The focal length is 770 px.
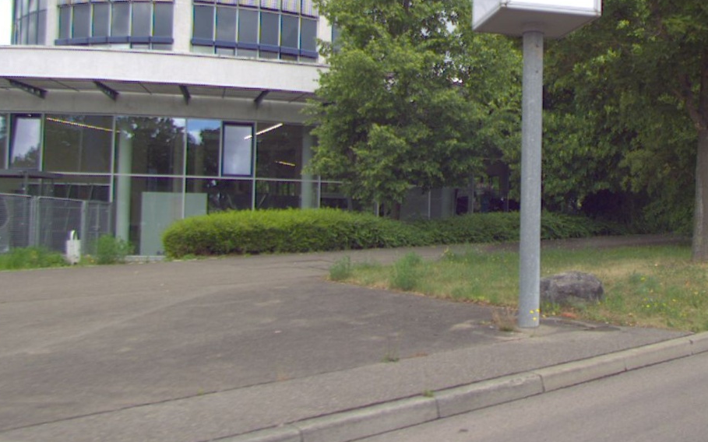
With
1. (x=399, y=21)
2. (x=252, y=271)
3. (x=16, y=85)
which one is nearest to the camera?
(x=252, y=271)

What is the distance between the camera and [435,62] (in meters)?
21.0

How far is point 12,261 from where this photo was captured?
14200 millimetres

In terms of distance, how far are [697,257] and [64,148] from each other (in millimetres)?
30678

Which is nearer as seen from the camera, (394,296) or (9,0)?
(394,296)

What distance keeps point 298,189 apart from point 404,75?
8.11 metres

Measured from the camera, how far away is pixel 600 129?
74.2ft

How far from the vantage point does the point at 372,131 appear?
17.6 m

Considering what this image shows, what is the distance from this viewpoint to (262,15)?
113 feet

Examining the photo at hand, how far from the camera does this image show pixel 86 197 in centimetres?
2576

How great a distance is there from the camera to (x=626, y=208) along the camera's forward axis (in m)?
24.2

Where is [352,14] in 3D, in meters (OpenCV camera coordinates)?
(-0.03, -4.95, 19.10)

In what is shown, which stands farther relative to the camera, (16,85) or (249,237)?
(16,85)

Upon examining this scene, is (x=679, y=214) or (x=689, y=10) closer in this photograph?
(x=689, y=10)

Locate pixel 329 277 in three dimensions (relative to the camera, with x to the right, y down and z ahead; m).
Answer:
(-0.34, 0.80, 11.68)

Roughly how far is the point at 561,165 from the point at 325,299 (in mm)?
14884

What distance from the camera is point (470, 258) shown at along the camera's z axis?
13440 millimetres

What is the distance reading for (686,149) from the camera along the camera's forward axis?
16.8 meters

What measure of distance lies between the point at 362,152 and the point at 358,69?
192 centimetres

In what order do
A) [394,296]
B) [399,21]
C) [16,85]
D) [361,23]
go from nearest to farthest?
[394,296] < [361,23] < [399,21] < [16,85]

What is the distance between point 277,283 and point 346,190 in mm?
10200

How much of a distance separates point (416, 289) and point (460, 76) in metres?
10.7

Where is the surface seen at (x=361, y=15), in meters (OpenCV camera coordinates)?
(0.21, -4.90, 18.88)
